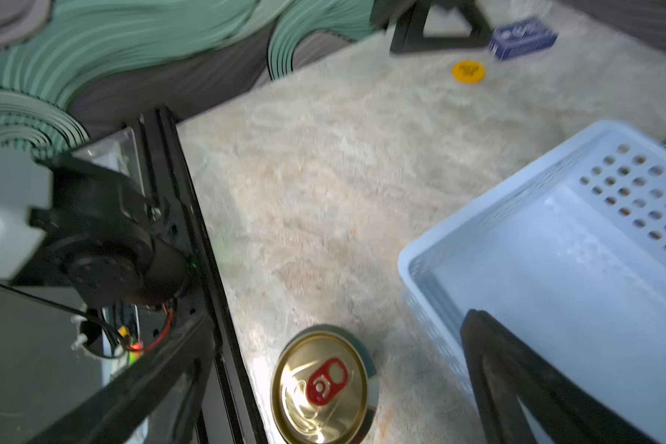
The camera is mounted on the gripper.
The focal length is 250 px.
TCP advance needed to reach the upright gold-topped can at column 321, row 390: 4.2 centimeters
